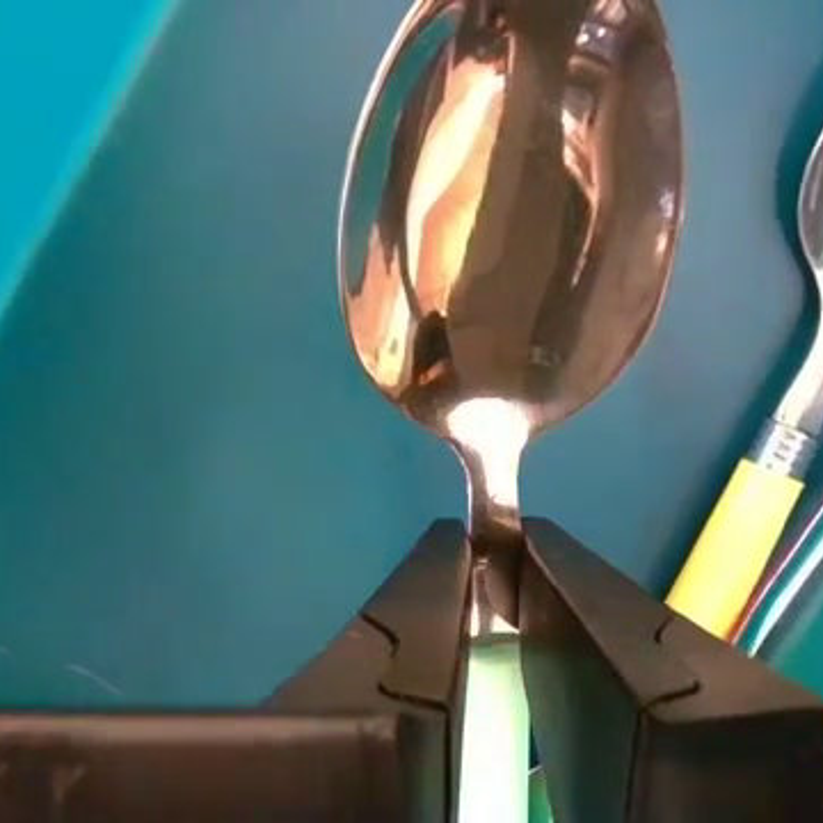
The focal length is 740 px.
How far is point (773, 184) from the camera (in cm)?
13.9
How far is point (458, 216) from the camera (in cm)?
9.0
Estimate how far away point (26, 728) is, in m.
0.035
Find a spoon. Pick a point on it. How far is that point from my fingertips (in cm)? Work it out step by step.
Where the fingertips would meet: pixel (493, 548), depth ~ 11.0 cm
Spoon: pixel (513, 186), depth ~ 9.0 cm
Forward = object depth - fingertip depth = 9.0 - 11.0 = -2.0 cm
Right of the fingertips ~ 0.1 cm
Down from the fingertips ~ -4.7 cm
Straight-line distance = sqrt(forward**2 + right**2 + down**2) = sqrt((-2.0)**2 + 0.1**2 + (-4.7)**2) = 5.1 cm
